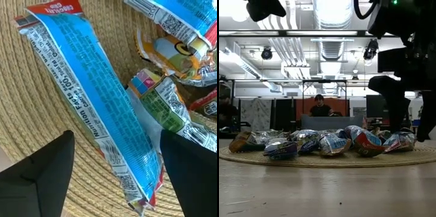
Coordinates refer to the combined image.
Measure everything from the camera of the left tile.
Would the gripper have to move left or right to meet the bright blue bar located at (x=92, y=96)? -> Left.
